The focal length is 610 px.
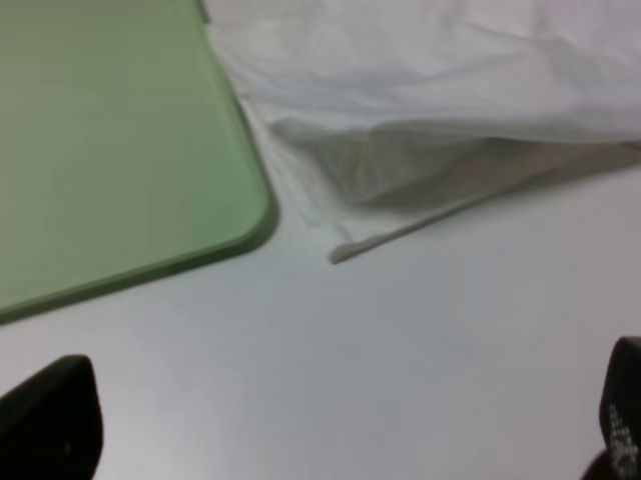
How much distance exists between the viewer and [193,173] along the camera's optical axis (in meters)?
0.43

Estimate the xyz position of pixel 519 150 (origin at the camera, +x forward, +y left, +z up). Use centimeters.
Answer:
(42.3, -13.4, 6.5)

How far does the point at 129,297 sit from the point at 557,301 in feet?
0.88

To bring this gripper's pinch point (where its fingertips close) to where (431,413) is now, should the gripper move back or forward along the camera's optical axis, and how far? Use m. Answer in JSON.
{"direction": "forward", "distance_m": 0.223}

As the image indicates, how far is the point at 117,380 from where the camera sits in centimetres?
10.7

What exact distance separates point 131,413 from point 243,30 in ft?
1.47

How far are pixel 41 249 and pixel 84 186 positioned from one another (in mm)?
54

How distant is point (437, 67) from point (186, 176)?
192 millimetres

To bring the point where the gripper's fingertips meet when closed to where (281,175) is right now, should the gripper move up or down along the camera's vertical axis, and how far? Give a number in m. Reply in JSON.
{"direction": "up", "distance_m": 0.079}

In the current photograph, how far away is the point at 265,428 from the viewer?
0.35m

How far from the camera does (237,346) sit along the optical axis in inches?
14.62

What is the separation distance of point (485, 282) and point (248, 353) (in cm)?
15.2

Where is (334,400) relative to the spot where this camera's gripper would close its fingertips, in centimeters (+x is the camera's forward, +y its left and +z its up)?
(22.9, -0.1, -6.1)

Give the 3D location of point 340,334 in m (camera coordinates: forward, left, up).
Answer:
(0.371, -0.008, -0.055)

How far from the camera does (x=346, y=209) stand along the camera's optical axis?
410 millimetres

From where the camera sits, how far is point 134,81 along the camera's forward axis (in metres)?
0.48

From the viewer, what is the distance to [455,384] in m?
0.35

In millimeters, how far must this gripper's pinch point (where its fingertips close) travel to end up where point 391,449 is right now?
232

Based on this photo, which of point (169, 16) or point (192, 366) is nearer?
point (192, 366)

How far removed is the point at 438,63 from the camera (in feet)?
1.40

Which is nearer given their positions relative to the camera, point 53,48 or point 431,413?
point 431,413

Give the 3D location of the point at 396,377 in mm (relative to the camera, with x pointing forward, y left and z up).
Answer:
(357, -41, -78)

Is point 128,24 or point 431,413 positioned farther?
point 128,24

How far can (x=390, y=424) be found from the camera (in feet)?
1.13

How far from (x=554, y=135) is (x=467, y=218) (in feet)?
0.28
